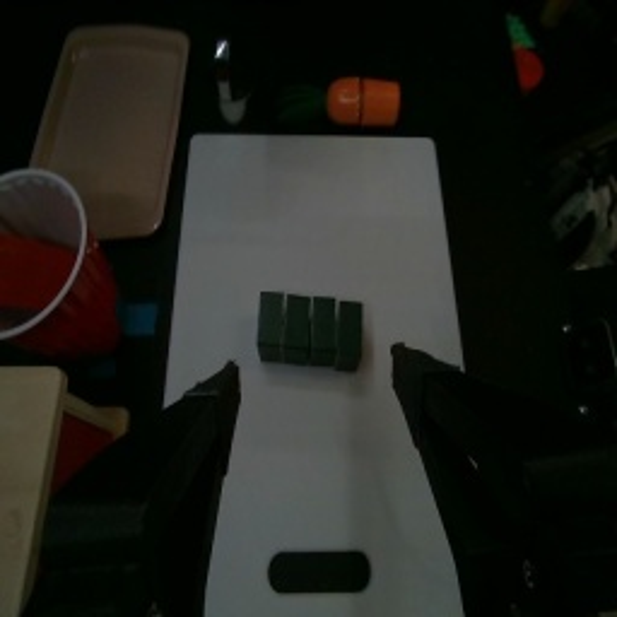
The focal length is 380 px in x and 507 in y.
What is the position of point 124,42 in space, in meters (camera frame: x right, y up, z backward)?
(-0.216, 0.235, -0.434)

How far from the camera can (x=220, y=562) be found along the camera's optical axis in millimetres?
289

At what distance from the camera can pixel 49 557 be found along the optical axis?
0.069 meters

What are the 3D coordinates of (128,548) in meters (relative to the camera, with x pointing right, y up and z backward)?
(-0.033, -0.033, -0.069)

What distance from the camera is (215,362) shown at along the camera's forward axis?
12.95 inches

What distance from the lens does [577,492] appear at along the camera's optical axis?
7.2 cm

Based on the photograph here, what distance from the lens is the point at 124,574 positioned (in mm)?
69

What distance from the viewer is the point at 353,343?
0.310 metres

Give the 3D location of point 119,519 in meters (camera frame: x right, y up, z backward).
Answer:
(-0.035, -0.029, -0.070)

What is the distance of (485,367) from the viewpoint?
1.099ft

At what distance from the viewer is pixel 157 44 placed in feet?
1.423

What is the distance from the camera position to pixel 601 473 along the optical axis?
0.073 m
